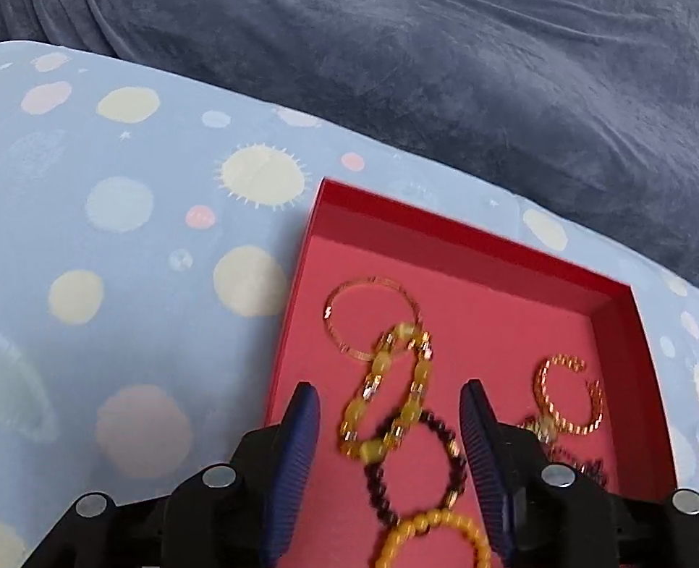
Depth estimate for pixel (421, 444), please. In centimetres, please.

Approx. 22.6 cm

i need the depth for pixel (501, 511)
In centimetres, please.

Approx. 7.3 cm

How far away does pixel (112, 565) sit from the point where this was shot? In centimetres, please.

Approx. 5.8 cm

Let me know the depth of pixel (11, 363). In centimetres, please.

Approx. 17.8 cm

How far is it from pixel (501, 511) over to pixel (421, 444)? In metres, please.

Approx. 0.160 m

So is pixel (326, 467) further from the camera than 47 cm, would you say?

Nope

